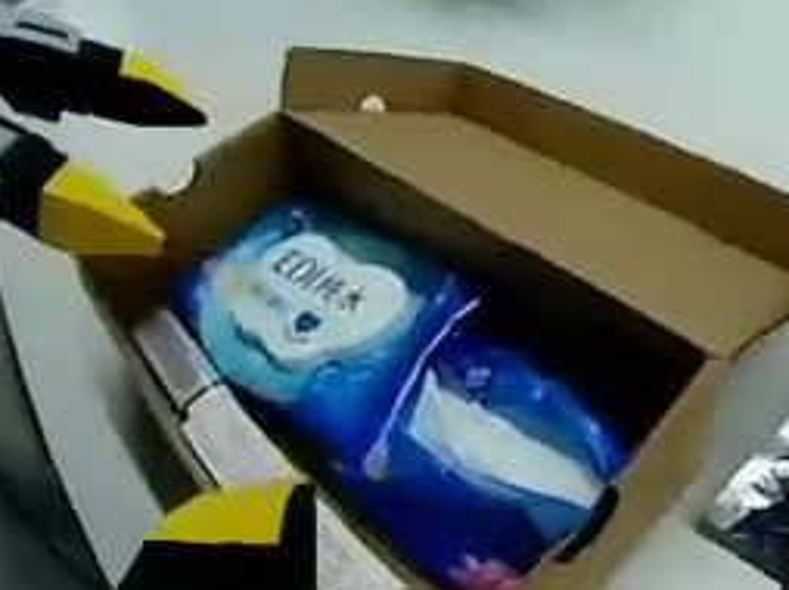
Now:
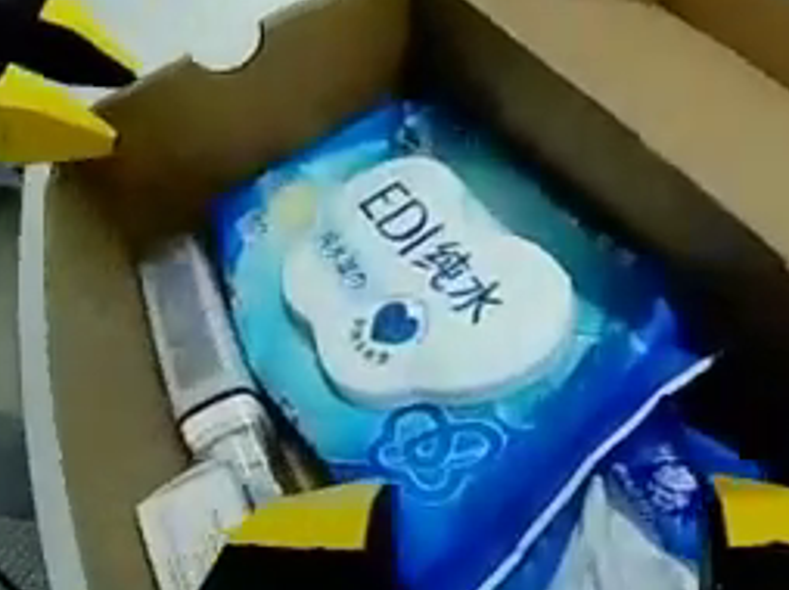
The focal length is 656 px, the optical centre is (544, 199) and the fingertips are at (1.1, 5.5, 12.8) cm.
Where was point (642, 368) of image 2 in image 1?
[443, 311]
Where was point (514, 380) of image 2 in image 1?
[378, 336]
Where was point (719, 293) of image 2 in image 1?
[496, 276]
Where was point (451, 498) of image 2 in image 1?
[354, 398]
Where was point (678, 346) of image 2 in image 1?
[464, 299]
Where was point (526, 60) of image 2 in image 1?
[361, 164]
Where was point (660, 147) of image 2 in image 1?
[449, 203]
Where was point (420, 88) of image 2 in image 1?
[299, 190]
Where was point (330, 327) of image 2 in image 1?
[270, 332]
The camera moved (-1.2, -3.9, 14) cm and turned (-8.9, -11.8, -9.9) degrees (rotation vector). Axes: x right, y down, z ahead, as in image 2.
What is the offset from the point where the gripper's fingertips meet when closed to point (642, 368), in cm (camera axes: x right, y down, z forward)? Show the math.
In image 1: (443, 311)
Lens distortion: small
Corrected for the turn = (443, 311) rotated by (8.9, 11.8, 9.9) degrees = (570, 200)
Parallax in y = 200 - 368 = -168 px
Pixels from centre = 200 - 199 = 1 px
Depth = (focal length * move down - pixels from centre * move ahead) / parallax = (656 * (-3.9) - 1 * 14) / (-168) = (-2558.4 - 14) / (-168) = -2572.4 / (-168) = 15.3 cm
Right of the camera ≈ 2.4 cm
Down from the camera ≈ 4.1 cm
From the fingertips = (right, down, depth) - fingertips = (2.4, 4.1, 15.3) - (1.1, 5.5, 12.8) = (1.3, -1.4, 2.5) cm
If I closed now, would that point be between the fingertips? no
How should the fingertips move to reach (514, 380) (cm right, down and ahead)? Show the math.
In image 1: (378, 336)
Lens distortion: small
Corrected for the turn = (378, 336) rotated by (8.9, 11.8, 9.9) degrees = (506, 212)
Parallax in y = 212 - 380 = -168 px
Pixels from centre = 212 - 199 = 13 px
Depth = (focal length * move down - pixels from centre * move ahead) / parallax = (656 * (-3.9) - 13 * 14) / (-168) = (-2558.4 - 182) / (-168) = -2740.4 / (-168) = 16.3 cm
Right of the camera = (x - centre x) * depth / focal length = (514 - 544) * 16.3 / 656 = -0.7 cm
Down from the camera = (y - centre y) * depth / focal length = (380 - 199) * 16.3 / 656 = 4.5 cm
From the fingertips = (right, down, depth) - fingertips = (-0.7, 4.5, 16.3) - (1.1, 5.5, 12.8) = (-1.8, -1.0, 3.5) cm
If I closed now, would that point be between the fingertips? no
